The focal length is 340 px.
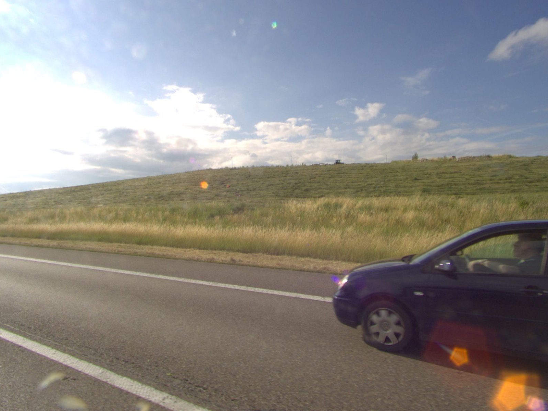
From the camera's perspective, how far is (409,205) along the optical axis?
27734 millimetres

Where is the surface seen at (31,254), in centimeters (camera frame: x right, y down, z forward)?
(-949, 184, 1288)

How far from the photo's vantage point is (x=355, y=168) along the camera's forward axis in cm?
6858

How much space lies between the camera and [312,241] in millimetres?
13918

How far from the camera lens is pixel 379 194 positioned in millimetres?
38502

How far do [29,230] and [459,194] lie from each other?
38022mm

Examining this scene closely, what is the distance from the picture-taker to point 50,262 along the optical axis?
34.4 ft

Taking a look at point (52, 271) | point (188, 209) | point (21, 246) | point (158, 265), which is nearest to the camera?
point (52, 271)

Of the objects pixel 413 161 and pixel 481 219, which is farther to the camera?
pixel 413 161

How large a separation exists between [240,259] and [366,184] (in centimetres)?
3776

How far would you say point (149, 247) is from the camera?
53.0 feet

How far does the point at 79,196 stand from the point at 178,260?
233 feet

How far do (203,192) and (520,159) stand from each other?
5532 cm

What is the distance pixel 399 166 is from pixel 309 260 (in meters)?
60.4

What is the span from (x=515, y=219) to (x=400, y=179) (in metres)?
27.0

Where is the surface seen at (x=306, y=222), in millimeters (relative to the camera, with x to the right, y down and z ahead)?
(2175, 1106, 23034)

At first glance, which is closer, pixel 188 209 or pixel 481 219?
pixel 481 219

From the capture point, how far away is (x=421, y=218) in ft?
72.4

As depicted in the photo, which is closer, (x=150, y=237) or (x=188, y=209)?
(x=150, y=237)

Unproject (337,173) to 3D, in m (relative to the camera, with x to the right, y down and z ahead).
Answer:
(11.64, -5.65, 62.13)

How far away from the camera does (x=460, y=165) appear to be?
59266 millimetres

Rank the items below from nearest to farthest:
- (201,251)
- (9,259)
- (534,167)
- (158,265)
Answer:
(158,265) < (9,259) < (201,251) < (534,167)

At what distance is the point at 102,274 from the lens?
8.57 m
